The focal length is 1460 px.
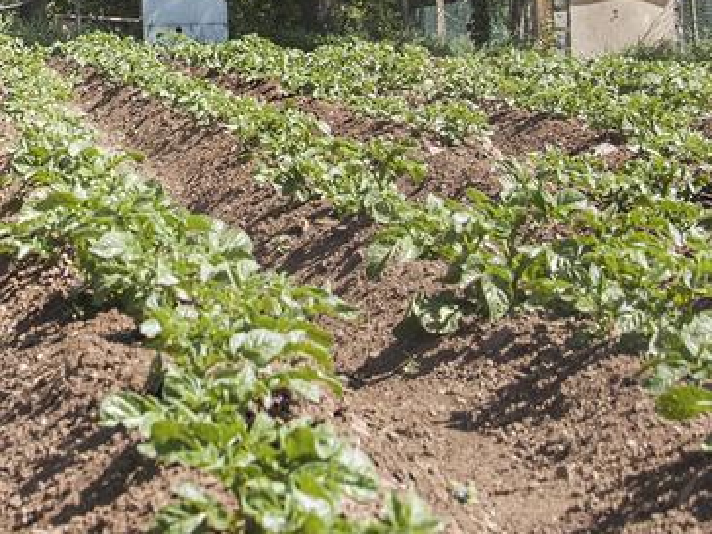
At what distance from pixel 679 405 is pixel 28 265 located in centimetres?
320

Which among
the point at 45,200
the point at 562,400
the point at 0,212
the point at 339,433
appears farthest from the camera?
the point at 0,212

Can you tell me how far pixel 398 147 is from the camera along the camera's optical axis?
759 cm

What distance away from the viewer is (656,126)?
9.12 m

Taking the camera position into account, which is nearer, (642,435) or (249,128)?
(642,435)

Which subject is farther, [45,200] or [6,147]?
[6,147]

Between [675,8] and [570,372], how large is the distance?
2680 centimetres

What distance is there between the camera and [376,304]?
233 inches

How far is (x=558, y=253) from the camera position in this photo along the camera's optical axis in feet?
16.4

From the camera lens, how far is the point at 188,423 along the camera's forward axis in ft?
10.3

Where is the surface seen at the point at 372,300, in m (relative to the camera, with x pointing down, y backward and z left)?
(0.14, -5.96, -0.07)

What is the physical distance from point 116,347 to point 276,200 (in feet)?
11.1

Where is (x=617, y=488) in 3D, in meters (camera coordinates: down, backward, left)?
(0.59, -3.94, -0.70)

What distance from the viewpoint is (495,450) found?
4.47 metres

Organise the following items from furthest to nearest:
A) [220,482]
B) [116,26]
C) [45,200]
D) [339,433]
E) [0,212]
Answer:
[116,26]
[0,212]
[45,200]
[339,433]
[220,482]

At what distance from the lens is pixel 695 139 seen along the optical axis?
7772mm

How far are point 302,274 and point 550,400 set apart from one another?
7.44 feet

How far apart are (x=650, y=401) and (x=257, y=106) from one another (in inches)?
251

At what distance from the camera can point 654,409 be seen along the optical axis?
423cm

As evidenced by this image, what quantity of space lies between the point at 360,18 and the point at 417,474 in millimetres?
43045

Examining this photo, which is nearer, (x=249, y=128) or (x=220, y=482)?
(x=220, y=482)

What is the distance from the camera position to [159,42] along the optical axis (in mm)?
22580

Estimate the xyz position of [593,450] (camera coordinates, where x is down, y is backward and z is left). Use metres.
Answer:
(0.53, -4.21, -0.68)
